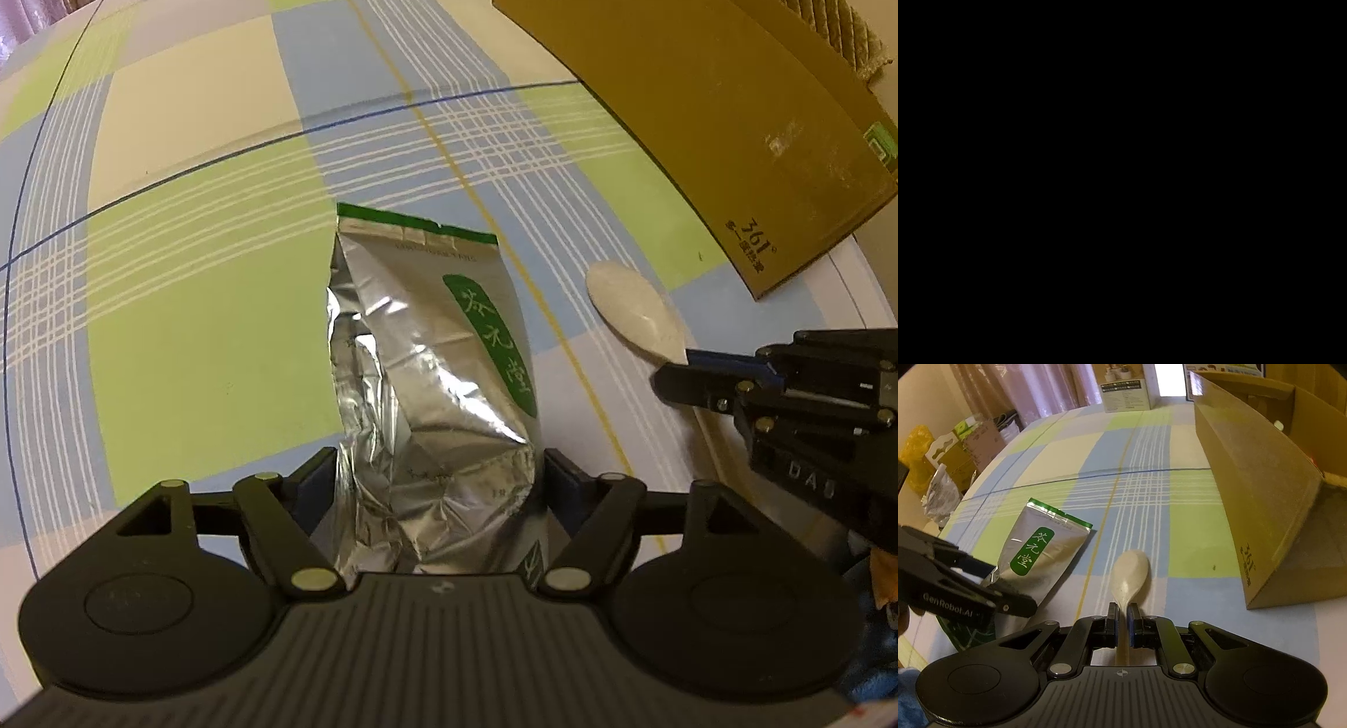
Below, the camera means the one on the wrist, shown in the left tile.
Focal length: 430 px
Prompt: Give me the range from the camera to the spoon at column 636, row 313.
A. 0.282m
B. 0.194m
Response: B. 0.194m

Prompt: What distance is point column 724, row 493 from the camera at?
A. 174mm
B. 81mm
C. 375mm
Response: B. 81mm

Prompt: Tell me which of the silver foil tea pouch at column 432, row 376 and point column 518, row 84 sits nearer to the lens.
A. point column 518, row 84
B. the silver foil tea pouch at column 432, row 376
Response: B. the silver foil tea pouch at column 432, row 376

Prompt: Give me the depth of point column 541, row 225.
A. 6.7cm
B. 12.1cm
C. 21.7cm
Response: C. 21.7cm

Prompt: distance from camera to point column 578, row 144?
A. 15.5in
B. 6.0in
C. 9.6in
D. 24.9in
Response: C. 9.6in

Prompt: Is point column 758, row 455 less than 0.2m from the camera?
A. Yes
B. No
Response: A. Yes

